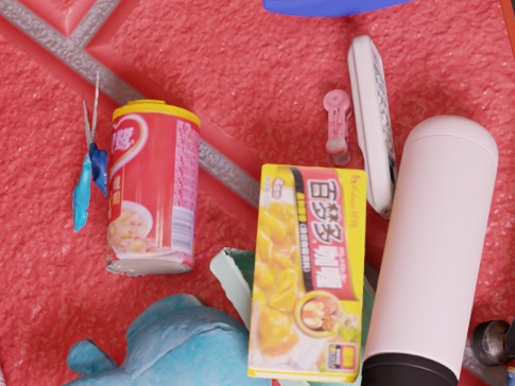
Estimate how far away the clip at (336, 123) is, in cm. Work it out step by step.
Edges: (337, 88), (341, 166)
Real size across the view ~ 5.9 cm
Size in the image = sqrt((341 - 337)**2 + (166 - 88)**2) = 78 px
Focal length ~ 970 px
Depth = focal length * real size / size in the image = 970 * 5.9 / 78 = 73.4 cm
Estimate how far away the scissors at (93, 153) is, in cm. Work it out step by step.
Edges: (98, 72), (80, 228)
Real size across the view ~ 12.2 cm
Size in the image = sqrt((98 - 80)**2 + (228 - 72)**2) = 157 px
Depth = focal length * real size / size in the image = 970 * 12.2 / 157 = 75.4 cm
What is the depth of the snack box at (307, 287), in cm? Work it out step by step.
Edges: (316, 167), (303, 381)
Real size across the view ~ 14.8 cm
Size in the image = sqrt((316 - 303)**2 + (381 - 167)**2) = 214 px
Depth = focal length * real size / size in the image = 970 * 14.8 / 214 = 67.1 cm
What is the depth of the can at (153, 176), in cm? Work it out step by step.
Edges: (156, 99), (148, 274)
Real size across the view ~ 13.4 cm
Size in the image = sqrt((156 - 148)**2 + (274 - 99)**2) = 175 px
Depth = focal length * real size / size in the image = 970 * 13.4 / 175 = 74.3 cm
